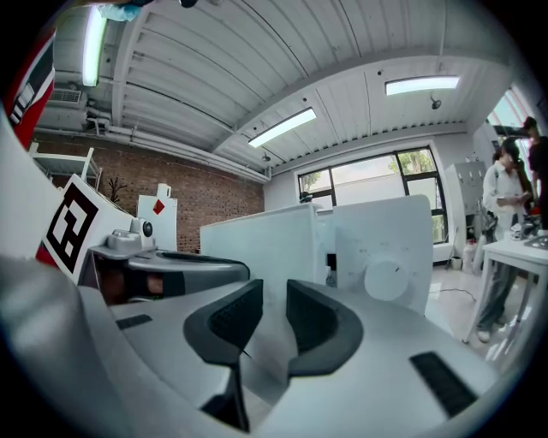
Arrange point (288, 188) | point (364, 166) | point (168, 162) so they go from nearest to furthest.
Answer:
point (168, 162) < point (364, 166) < point (288, 188)

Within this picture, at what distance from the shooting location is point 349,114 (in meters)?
1.736

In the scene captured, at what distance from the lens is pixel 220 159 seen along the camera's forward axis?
8.242 feet

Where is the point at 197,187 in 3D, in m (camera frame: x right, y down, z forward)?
(-1.564, -0.550, 2.389)

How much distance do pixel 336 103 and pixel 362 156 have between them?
154.2cm

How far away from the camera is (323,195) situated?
3218mm

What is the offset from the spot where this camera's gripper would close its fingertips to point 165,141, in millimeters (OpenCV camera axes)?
(-1796, -1275, 1492)

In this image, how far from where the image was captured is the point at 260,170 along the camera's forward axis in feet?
12.260

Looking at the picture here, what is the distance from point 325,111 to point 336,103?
0.237 m

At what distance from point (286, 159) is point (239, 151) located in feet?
4.267

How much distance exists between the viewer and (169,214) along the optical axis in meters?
1.460

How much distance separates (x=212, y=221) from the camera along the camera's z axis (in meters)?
2.594

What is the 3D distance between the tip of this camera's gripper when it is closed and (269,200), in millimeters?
3840

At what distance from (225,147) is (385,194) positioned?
3705mm

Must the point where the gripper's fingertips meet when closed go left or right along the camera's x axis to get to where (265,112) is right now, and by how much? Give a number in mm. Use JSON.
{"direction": "left", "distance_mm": 105}

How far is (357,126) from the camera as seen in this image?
2.006m

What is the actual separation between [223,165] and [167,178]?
1.213m

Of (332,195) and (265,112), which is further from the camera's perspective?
(332,195)

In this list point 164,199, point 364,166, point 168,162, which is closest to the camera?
point 164,199

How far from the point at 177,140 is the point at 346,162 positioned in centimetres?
386.8

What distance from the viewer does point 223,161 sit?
2.581m

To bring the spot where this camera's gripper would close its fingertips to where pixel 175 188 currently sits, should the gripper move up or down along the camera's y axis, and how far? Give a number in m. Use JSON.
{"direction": "up", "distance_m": 0.534}

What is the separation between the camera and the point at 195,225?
228.4cm

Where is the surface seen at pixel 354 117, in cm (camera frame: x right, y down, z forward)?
(147.6, -178.1, 179.6)

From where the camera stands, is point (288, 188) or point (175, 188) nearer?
point (175, 188)

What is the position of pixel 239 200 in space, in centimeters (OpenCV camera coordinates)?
(-88.2, -36.0, 323.5)

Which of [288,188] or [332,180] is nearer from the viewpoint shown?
[332,180]
